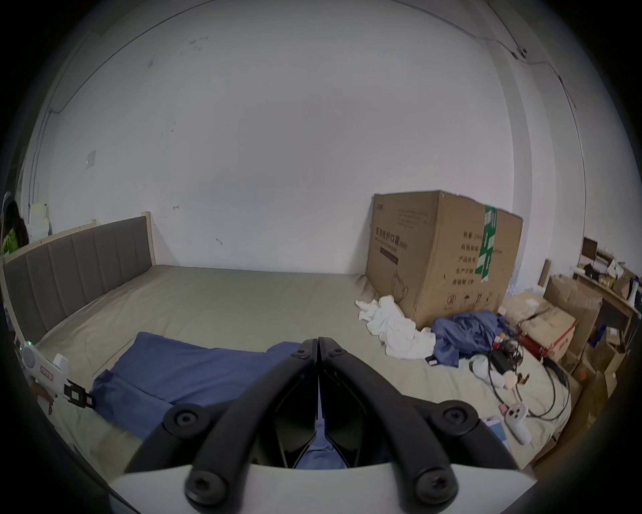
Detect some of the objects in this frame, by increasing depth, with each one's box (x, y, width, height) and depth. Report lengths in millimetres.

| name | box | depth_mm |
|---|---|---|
| dark blue crumpled cloth | [431, 311, 75, 56] | 460 |
| large cardboard box | [366, 191, 156, 138] | 511 |
| white cloth | [355, 295, 81, 65] | 612 |

